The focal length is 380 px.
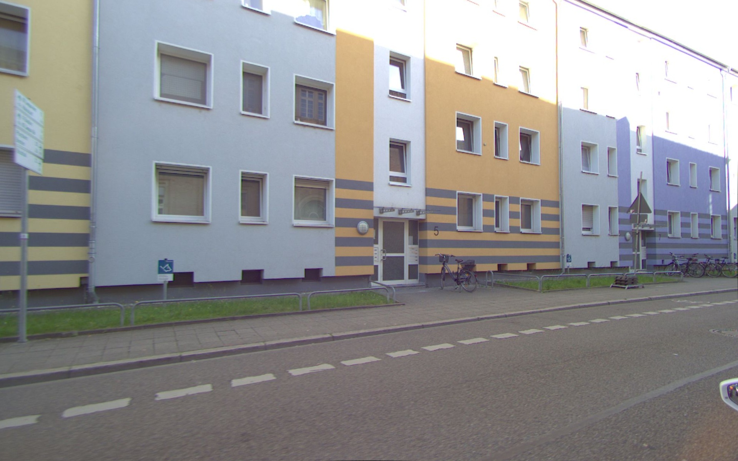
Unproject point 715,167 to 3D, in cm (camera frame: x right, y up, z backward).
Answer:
(2104, 386, -2316)

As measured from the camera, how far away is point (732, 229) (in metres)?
24.5

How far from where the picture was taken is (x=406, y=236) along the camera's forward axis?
42.7 feet

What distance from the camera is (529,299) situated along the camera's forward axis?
10.1 meters

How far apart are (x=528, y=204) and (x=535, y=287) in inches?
207

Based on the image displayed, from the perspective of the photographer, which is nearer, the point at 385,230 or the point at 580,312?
the point at 580,312

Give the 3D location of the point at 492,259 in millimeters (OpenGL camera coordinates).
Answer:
(4566, -967, -14337)

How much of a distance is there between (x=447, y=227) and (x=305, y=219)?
16.8 ft

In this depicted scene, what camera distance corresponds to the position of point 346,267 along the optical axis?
37.0 ft

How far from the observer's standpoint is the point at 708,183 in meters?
23.3

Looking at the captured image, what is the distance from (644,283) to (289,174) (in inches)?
523

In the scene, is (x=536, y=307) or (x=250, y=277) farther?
(x=250, y=277)

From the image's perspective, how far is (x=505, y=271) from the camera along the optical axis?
13.1m

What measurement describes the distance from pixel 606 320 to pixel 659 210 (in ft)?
55.1

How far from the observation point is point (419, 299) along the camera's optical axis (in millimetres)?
9876

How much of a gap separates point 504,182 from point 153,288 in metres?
12.4

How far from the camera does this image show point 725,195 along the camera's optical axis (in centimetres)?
2362

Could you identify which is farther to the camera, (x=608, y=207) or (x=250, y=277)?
(x=608, y=207)

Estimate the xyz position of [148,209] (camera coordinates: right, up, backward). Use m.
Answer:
(-5.18, 0.54, -8.79)

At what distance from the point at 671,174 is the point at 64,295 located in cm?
2698

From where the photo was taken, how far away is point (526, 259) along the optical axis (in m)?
15.4

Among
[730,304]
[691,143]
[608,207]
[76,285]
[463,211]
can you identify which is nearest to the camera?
[76,285]

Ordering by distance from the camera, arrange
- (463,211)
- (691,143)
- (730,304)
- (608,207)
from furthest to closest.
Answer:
(691,143)
(608,207)
(463,211)
(730,304)
